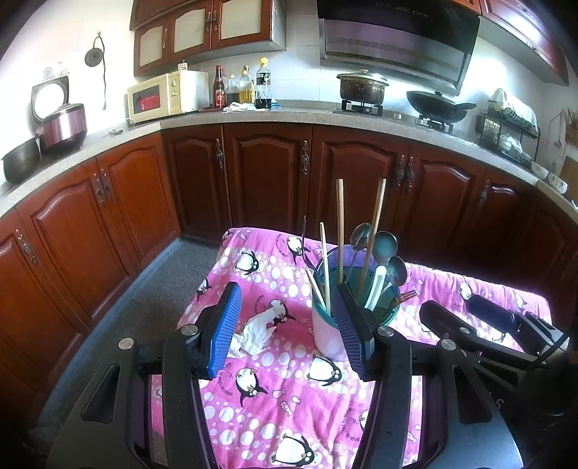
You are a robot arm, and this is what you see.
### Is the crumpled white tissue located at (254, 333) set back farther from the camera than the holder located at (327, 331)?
Yes

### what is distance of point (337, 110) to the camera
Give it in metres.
0.878 m

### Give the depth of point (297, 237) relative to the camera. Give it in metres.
0.465 m

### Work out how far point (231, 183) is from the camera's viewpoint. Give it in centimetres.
103.2 cm

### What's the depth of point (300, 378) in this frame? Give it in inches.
10.7 in

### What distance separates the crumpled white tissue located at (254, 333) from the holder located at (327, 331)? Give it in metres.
0.115 m

